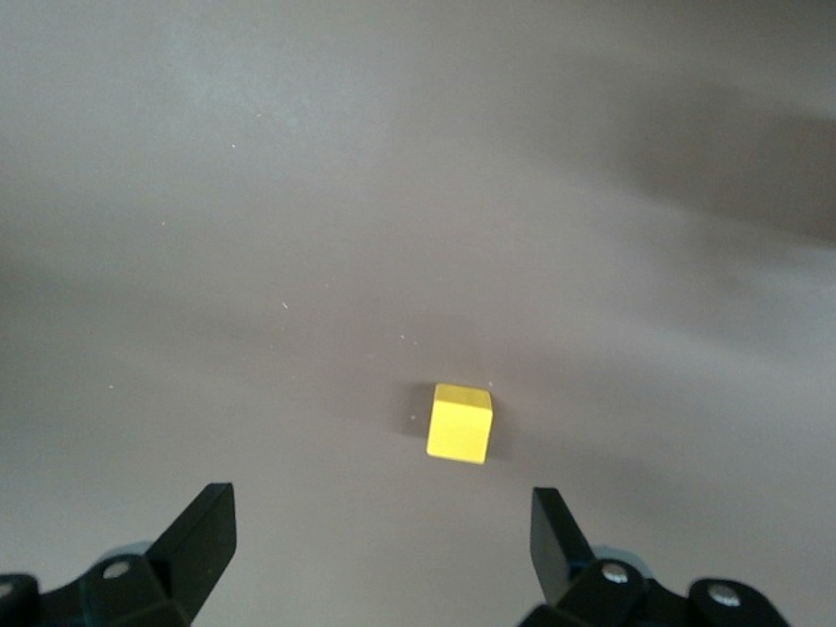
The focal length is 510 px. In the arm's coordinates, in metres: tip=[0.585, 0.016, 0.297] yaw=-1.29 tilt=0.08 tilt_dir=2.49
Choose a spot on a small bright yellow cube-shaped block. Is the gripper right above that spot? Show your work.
Small bright yellow cube-shaped block: pixel (463, 412)
Spot straight below the gripper: (427, 328)
Gap right in the picture: about 0.030 m
Gap up in the picture: about -0.061 m
Picture right, in the arm's axes = (cos(yaw), sin(yaw)) = (cos(-1.29), sin(-1.29)) = (0.277, -0.961)
Picture up, in the arm's axes = (-sin(yaw), cos(yaw)) = (0.961, 0.277)
Move = gap right * picture right + gap up * picture up = 0.030 * (0.277, -0.961) + (-0.061) * (0.961, 0.277) = (-0.050, -0.046) m
Target = tip + move = (0.585, 0.016) + (-0.050, -0.046) = (0.535, -0.030) m
Length of the move = sqrt((-0.050)^2 + (-0.046)^2) = 0.068 m
Lined up (within 0.02 m)? 0.068 >= 0.02, so no
